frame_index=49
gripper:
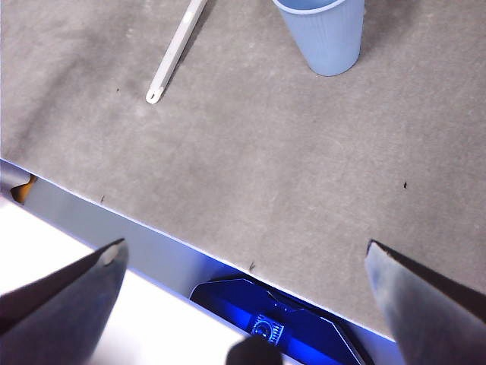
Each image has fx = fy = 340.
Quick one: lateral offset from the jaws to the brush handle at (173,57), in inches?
3.8 inches to the left.
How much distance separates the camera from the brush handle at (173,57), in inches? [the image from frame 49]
17.3 inches.
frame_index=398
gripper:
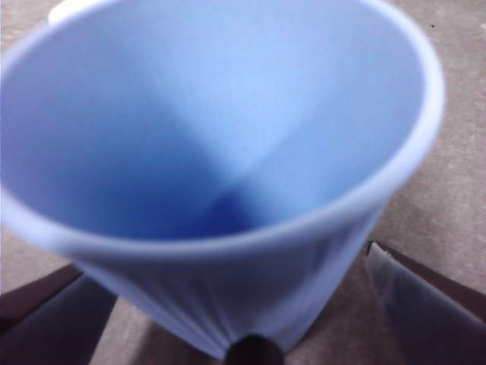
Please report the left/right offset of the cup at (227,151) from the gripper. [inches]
0.3 inches to the left.
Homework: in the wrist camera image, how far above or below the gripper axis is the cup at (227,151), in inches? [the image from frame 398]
1.5 inches up.
